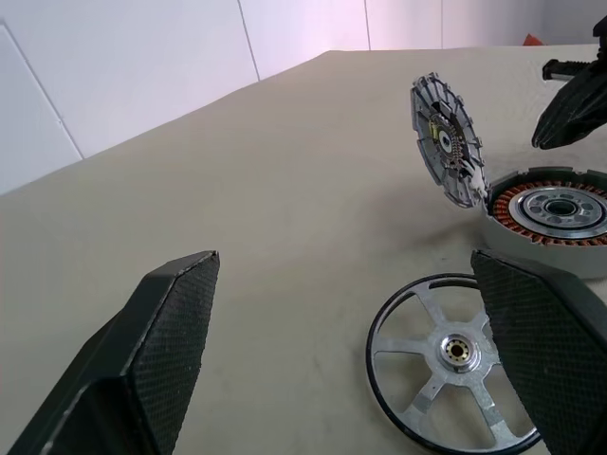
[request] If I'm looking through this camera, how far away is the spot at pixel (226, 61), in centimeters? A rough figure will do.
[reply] It's 69 centimeters away.
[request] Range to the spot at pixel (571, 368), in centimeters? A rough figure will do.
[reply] I'd say 6 centimeters.
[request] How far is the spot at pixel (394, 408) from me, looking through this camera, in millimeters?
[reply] I'd estimate 174 millimeters.
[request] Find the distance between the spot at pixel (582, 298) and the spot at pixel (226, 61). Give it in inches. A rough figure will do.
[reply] That's roughly 29 inches.
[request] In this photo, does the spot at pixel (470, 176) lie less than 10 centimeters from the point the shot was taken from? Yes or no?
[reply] No.
